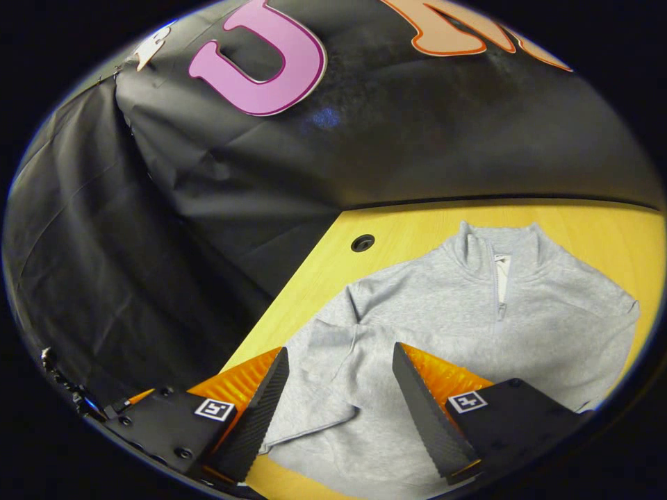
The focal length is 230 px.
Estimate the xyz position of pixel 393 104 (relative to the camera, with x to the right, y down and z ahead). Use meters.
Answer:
(0.099, -0.276, 0.289)

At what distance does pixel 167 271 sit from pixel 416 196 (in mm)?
877

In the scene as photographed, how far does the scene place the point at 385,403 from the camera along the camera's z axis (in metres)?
0.195

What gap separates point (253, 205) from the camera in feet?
1.813

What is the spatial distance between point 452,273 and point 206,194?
611 millimetres

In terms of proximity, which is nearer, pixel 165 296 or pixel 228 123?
pixel 228 123

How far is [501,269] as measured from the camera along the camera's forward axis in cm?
26.0

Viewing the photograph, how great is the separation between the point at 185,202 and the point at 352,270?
518 millimetres

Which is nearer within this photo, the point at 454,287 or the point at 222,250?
the point at 454,287

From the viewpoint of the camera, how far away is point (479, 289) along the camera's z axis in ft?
0.866

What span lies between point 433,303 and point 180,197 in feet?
2.233

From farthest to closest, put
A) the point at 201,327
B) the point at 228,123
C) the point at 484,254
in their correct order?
the point at 201,327
the point at 228,123
the point at 484,254

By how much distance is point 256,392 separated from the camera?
0.083 m

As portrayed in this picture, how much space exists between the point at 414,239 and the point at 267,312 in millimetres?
383

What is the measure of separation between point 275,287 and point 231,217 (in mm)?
356

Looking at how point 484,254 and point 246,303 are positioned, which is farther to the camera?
point 246,303

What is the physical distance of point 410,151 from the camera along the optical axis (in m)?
0.360

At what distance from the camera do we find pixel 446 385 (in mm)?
79

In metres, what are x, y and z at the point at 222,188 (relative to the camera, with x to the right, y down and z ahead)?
(-0.289, -0.184, 0.515)

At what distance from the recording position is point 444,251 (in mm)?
331

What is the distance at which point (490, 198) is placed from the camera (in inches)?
14.81

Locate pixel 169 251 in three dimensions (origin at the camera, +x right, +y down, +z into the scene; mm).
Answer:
(-588, 0, 645)

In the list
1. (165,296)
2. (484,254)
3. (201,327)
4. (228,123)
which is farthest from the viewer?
(201,327)
